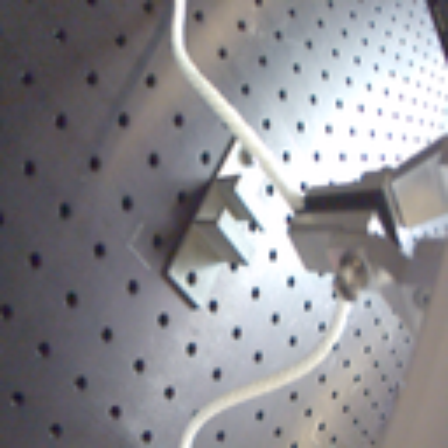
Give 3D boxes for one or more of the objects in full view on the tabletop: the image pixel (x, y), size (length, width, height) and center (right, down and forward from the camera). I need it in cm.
metal bracket: [218, 236]; [7.9, 4.0, 3.0]; [0.6, 0.2, 22.0] cm

